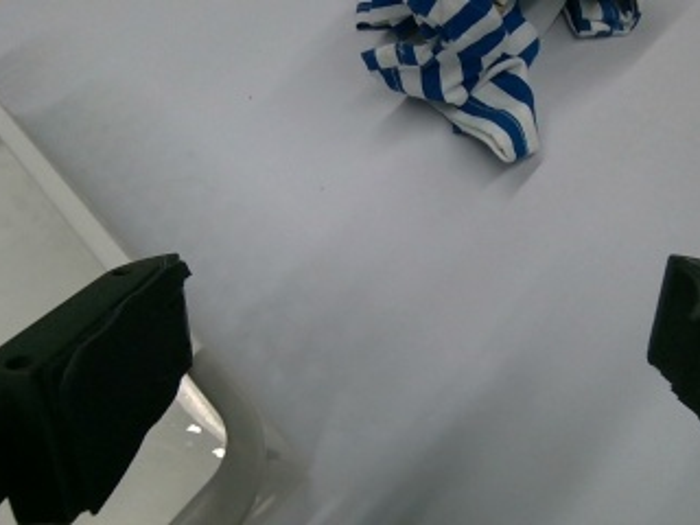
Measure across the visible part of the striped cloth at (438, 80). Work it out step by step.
Actual size ≈ 6.4 cm
Edge pixels: (383, 80), (528, 80)
Apparent size = 528 - 383 = 145 px
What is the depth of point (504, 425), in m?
0.161
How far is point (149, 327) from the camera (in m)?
0.079
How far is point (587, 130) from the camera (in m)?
0.211
